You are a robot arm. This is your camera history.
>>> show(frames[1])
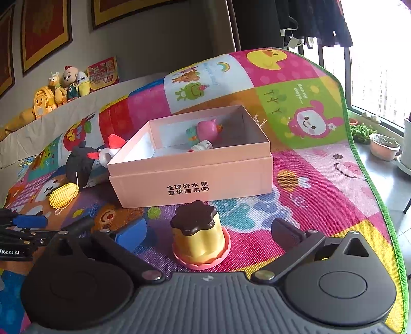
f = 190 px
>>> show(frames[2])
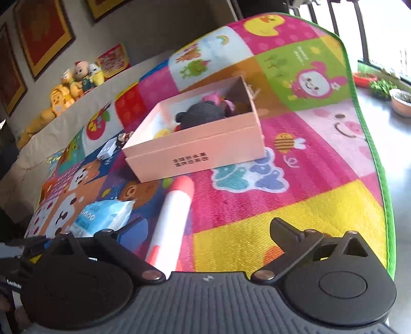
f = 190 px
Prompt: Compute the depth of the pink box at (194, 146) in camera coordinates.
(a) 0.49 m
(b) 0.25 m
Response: (b) 0.25 m

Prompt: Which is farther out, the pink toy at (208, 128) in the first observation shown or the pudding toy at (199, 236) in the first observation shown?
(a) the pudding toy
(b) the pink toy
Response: (b) the pink toy

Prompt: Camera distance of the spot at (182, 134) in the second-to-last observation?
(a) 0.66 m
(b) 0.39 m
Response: (b) 0.39 m

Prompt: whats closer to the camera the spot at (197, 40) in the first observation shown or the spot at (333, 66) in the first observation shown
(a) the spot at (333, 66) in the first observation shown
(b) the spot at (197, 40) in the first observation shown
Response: (b) the spot at (197, 40) in the first observation shown

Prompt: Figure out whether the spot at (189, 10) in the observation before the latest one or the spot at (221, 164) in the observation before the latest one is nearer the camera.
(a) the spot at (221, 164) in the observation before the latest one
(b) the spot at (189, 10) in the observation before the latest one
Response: (a) the spot at (221, 164) in the observation before the latest one

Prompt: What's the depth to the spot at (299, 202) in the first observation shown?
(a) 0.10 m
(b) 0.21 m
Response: (b) 0.21 m

